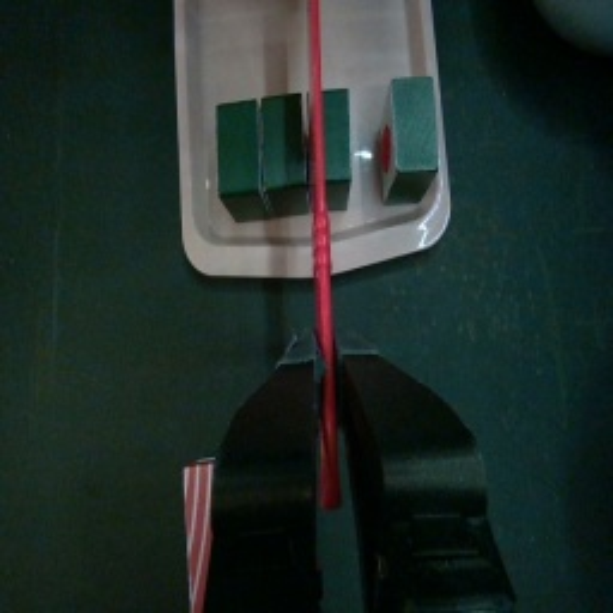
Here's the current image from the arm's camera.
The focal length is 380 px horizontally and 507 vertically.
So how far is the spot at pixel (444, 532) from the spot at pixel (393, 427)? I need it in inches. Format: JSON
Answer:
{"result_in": 0.7}
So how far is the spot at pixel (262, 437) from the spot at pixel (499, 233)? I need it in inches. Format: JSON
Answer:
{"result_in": 7.6}
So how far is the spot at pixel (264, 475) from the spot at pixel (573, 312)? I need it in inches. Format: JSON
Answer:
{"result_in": 8.4}
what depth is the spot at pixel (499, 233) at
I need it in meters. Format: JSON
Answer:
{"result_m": 0.219}
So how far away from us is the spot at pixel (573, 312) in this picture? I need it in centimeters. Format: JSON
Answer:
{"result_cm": 21.2}
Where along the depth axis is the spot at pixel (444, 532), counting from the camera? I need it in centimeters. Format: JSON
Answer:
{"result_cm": 7.1}
